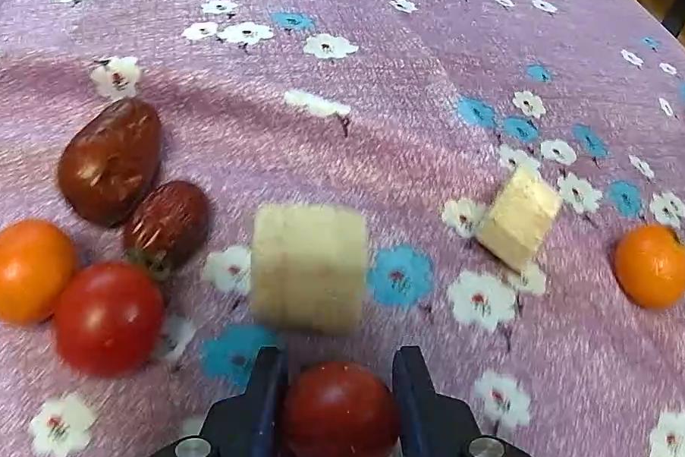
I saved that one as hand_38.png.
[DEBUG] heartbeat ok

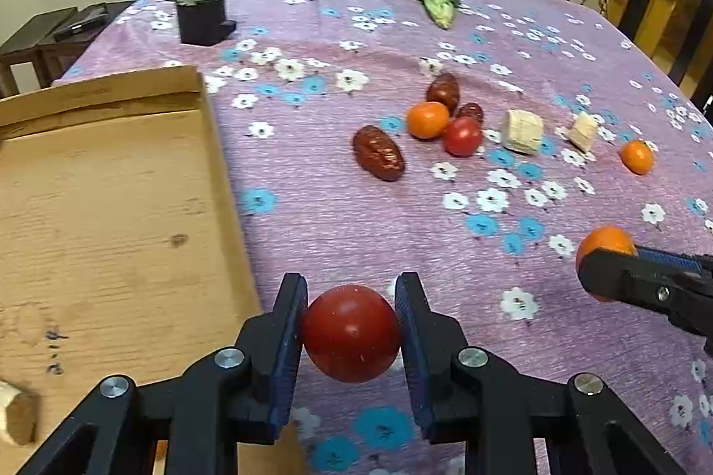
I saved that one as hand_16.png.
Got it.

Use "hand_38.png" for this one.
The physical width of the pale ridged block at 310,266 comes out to three centimetres.
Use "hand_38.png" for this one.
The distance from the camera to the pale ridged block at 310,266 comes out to twelve centimetres.
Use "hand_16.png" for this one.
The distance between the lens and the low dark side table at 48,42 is ninety-eight centimetres.
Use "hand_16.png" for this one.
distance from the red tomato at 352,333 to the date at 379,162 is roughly eighteen centimetres
